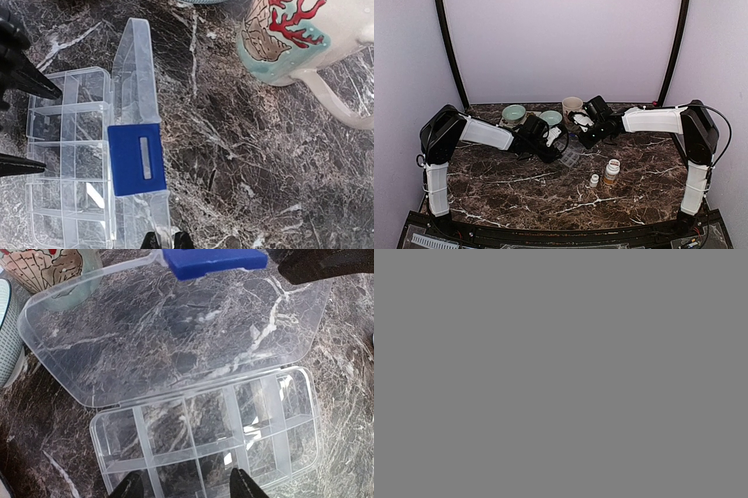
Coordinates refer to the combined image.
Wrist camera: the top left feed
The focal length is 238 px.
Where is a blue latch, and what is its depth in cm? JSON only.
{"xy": [136, 159], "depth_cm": 8.1}
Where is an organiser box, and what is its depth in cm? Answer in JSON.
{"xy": [68, 190], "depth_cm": 16.0}
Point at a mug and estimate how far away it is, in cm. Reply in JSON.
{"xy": [311, 17], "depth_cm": 10.2}
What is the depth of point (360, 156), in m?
0.193
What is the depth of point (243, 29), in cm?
17.4
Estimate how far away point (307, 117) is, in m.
0.194
